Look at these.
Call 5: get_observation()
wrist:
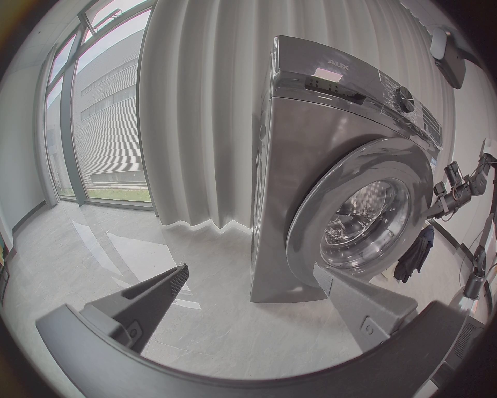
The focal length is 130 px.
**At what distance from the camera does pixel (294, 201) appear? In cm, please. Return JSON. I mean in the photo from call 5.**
{"result_cm": 26.5}

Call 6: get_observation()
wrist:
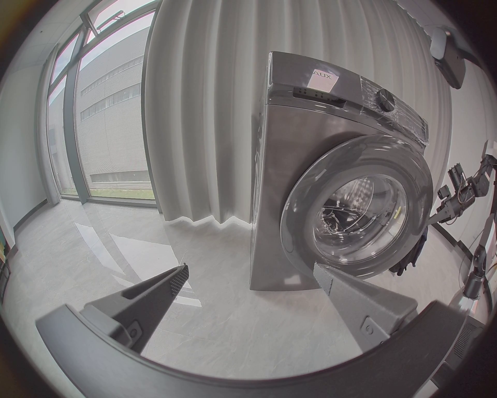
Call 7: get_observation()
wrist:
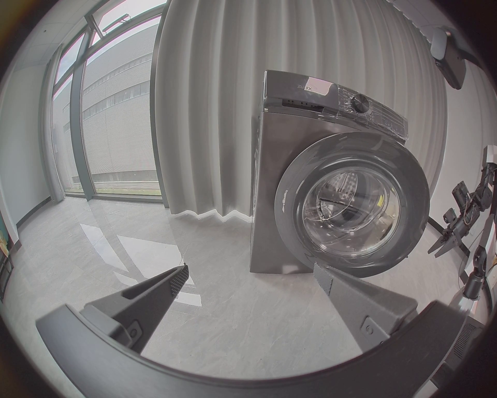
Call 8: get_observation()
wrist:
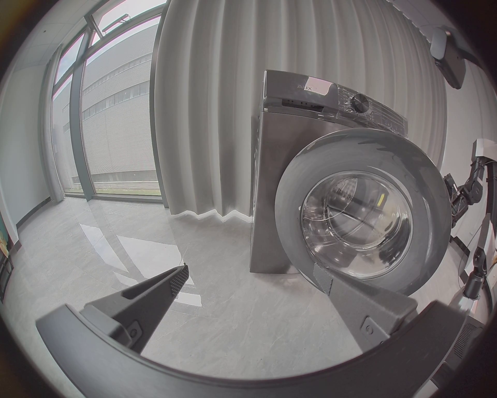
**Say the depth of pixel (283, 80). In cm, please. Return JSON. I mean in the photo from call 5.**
{"result_cm": 16.6}

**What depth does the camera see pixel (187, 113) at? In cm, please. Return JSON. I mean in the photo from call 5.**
{"result_cm": 63.5}

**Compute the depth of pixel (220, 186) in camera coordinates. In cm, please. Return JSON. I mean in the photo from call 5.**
{"result_cm": 81.5}

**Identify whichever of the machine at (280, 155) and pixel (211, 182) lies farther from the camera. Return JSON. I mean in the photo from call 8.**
{"result": "pixel (211, 182)"}

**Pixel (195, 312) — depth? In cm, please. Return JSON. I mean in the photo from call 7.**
{"result_cm": 45.4}

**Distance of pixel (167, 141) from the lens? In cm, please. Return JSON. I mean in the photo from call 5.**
{"result_cm": 70.9}

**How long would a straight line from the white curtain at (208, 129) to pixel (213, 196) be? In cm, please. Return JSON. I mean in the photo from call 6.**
{"result_cm": 44.5}

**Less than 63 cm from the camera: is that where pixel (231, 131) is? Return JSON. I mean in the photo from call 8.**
{"result": false}

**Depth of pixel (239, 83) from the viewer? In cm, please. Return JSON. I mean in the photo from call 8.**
{"result_cm": 68.4}

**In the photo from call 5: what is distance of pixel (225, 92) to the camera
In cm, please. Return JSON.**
{"result_cm": 58.8}

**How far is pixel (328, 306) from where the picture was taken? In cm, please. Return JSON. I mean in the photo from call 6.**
{"result_cm": 47.5}

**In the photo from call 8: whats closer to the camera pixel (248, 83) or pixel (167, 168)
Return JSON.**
{"result": "pixel (248, 83)"}

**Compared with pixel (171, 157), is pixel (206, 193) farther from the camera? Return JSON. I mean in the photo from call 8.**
{"result": true}

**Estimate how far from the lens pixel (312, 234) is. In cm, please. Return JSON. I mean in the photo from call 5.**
{"result_cm": 26.9}

